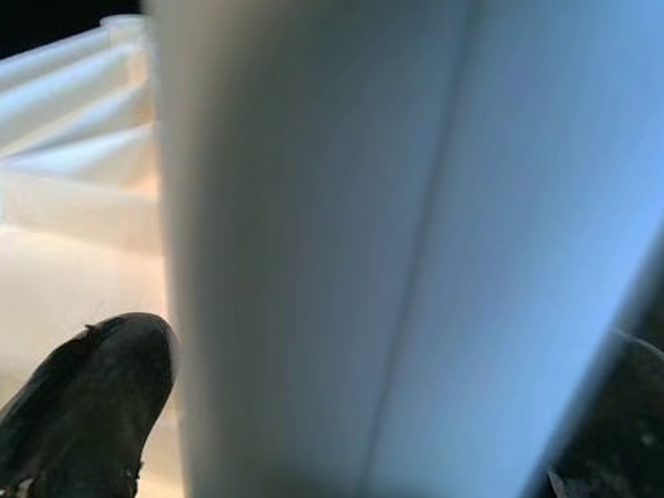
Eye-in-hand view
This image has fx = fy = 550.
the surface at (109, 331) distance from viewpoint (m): 0.08
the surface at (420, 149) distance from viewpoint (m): 0.05
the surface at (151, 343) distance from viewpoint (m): 0.08
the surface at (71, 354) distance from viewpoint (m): 0.07
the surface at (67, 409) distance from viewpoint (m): 0.06
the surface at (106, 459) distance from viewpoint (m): 0.07
